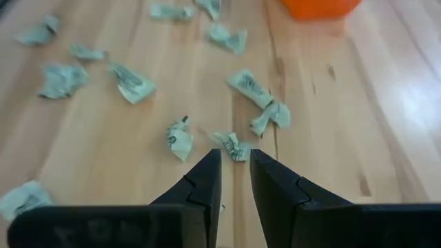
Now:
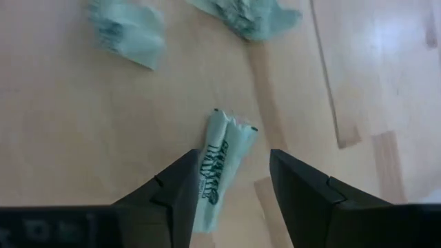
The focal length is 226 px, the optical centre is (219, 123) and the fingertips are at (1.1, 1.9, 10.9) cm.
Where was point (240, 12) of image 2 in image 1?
[232, 146]
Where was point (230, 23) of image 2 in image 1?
[227, 150]
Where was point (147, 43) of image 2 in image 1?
[184, 147]
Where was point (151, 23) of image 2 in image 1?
[188, 140]
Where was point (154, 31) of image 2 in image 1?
[188, 143]
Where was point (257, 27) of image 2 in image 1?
[240, 154]
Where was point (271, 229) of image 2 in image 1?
out of view
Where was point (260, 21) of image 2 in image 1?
[242, 152]
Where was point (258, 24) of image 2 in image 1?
[240, 153]
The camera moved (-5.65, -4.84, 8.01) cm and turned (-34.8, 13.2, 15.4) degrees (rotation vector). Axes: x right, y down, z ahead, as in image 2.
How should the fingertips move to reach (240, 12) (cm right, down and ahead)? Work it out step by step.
Same point in image 1: (232, 146)
Lens distortion: small
Without the rotation = (232, 146) rotated by (34.8, -13.2, -15.4) degrees = (162, 1)
Disparity in x = 162 - 240 = -78 px
Pixels from centre = 162 - 219 = -57 px
Depth = (focal length · move right - pixels from centre · move ahead) / disparity = (226 · (-5.65) - (-57) · 8.01) / (-78) = (-1276.9 - (-456.57)) / (-78) = -820.33 / (-78) = 10.5 cm
Right of the camera = (x - centre x) · depth / focal length = (240 - 219) · 10.5 / 226 = 1.0 cm
Down from the camera = (y - centre y) · depth / focal length = (12 - 123) · 10.5 / 226 = -5.2 cm
Offset = (right, down, depth) - fingertips = (1.0, -5.2, 10.5) - (1.1, 1.9, 10.9) = (-0.1, -7.1, -0.4) cm
Between the fingers? no
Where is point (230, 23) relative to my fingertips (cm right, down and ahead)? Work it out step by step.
Same point in image 1: (227, 150)
Lens distortion: small
Without the rotation = (227, 150) rotated by (34.8, -13.2, -15.4) degrees = (158, 8)
Disparity in x = 158 - 230 = -72 px
Pixels from centre = 158 - 219 = -61 px
Depth = (focal length · move right - pixels from centre · move ahead) / disparity = (226 · (-5.65) - (-61) · 8.01) / (-72) = (-1276.9 - (-488.61)) / (-72) = -788.29 / (-72) = 10.9 cm
Right of the camera = (x - centre x) · depth / focal length = (230 - 219) · 10.9 / 226 = 0.5 cm
Down from the camera = (y - centre y) · depth / focal length = (23 - 123) · 10.9 / 226 = -4.8 cm
Offset = (right, down, depth) - fingertips = (0.5, -4.8, 10.9) - (1.1, 1.9, 10.9) = (-0.6, -6.7, 0.0) cm
Between the fingers? no
